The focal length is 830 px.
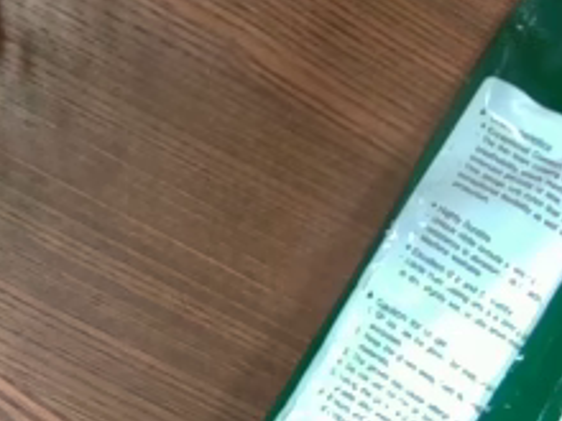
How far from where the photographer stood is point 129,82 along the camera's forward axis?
26.0cm

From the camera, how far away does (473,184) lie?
0.257 meters

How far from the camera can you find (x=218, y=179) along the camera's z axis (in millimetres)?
261

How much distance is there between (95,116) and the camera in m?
0.258

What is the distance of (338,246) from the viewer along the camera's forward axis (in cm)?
26.3

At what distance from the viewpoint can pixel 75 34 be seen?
0.849 ft

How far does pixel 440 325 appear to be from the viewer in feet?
0.823

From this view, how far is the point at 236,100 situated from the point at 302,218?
1.68 inches

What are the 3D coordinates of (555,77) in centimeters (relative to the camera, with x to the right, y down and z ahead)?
(8.6, -4.2, 26.7)

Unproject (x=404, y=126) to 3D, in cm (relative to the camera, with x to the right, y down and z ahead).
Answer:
(3.9, -2.7, 26.7)

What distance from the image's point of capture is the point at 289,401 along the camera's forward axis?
0.246m

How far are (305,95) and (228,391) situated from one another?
0.096 metres

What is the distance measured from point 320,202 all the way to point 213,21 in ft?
0.220

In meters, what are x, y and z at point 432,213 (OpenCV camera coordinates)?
(0.045, 0.001, 0.255)

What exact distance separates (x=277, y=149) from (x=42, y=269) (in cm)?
8.3

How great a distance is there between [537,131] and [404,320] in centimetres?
7.2

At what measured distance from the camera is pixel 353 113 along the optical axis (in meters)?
0.265

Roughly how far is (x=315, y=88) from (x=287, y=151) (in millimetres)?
22
